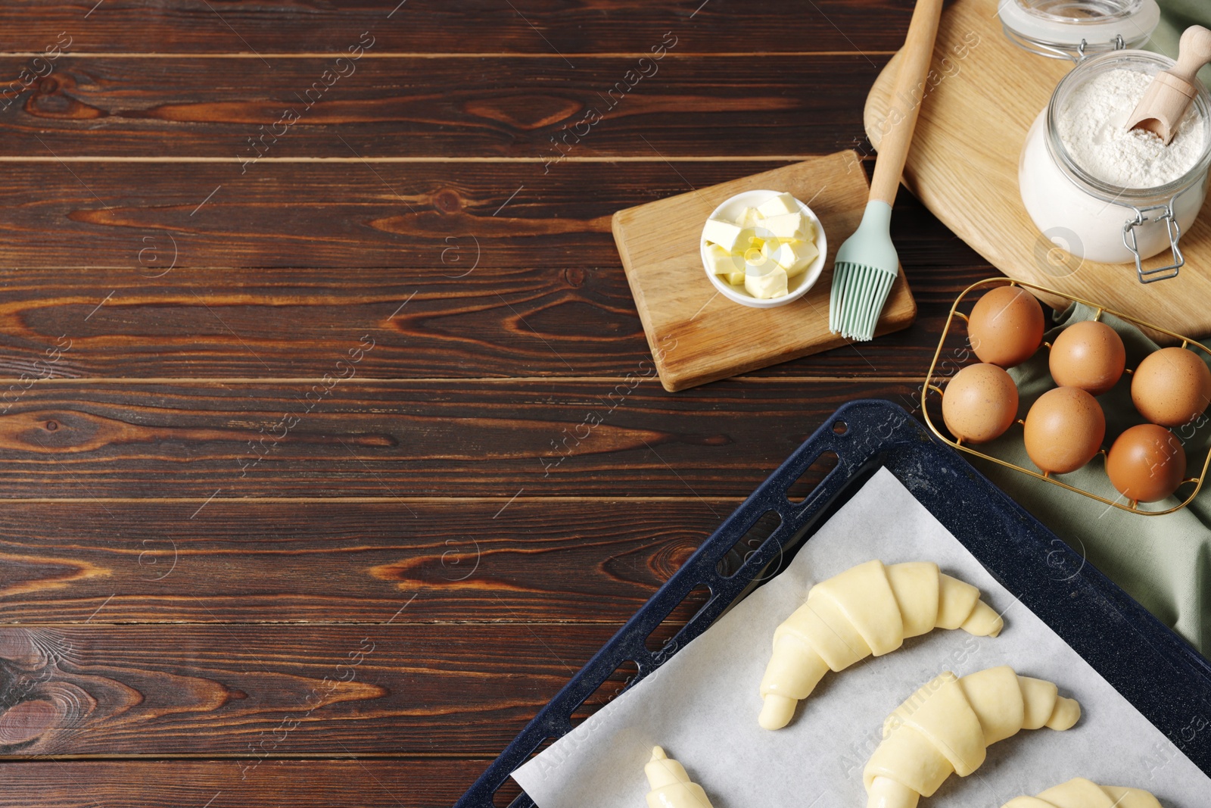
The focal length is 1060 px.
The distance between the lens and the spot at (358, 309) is 68.4 centimetres.
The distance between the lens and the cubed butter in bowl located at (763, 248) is 62.6 centimetres.
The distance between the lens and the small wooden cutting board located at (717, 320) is 65.0 centimetres.
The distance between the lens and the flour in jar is 56.7 centimetres.
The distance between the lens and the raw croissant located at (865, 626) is 56.0 centimetres.
